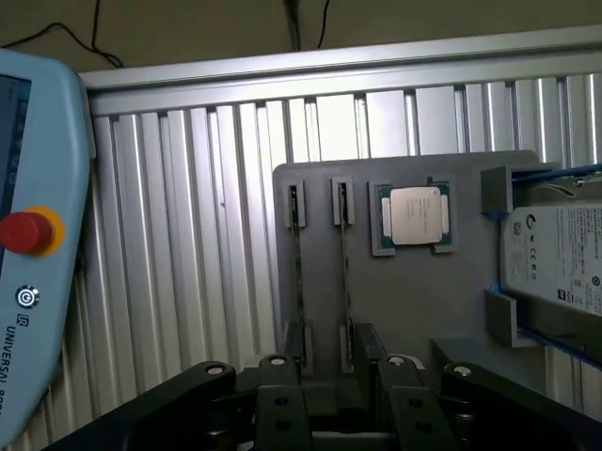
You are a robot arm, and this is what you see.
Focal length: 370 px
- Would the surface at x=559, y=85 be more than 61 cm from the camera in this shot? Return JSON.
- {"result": false}
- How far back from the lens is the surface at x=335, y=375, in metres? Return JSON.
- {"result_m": 0.294}
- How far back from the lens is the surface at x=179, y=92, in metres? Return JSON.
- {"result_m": 0.298}
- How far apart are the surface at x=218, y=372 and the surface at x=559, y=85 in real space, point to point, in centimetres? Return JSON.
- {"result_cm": 34.0}
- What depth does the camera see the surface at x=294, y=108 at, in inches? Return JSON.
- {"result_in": 11.7}
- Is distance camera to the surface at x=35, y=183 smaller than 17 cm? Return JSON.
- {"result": false}
